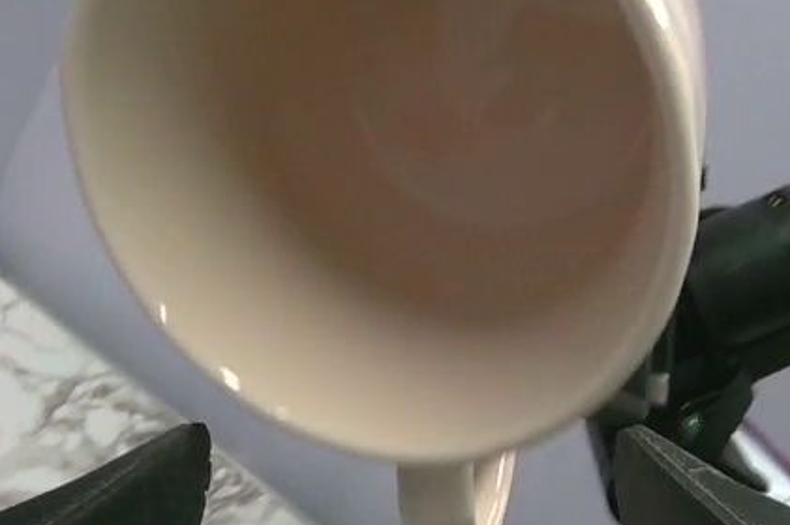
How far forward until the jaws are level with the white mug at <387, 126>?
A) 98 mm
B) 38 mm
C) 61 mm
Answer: C
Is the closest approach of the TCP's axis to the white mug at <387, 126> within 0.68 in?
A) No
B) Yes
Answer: A
